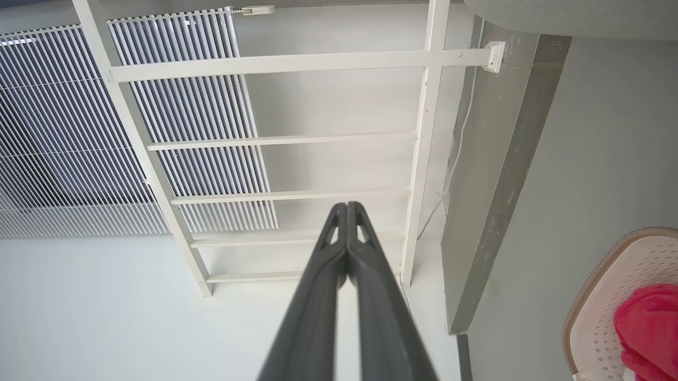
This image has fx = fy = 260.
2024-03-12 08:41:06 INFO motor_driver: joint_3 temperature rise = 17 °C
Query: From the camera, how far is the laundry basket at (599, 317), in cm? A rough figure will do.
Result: 37 cm
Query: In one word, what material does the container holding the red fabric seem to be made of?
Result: Plastic
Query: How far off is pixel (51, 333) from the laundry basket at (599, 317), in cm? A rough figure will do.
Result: 189 cm
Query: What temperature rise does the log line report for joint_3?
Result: 17 °C
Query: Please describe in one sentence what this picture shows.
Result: The picture shows a sideways view of a room with a white barred frame, a slatted window blind, and a light-coloured basket containing red fabric, with dark gripper fingers in the foreground.
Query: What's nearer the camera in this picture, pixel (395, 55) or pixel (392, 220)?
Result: Pixel (395, 55)
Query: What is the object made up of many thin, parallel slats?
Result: It is a window blind.
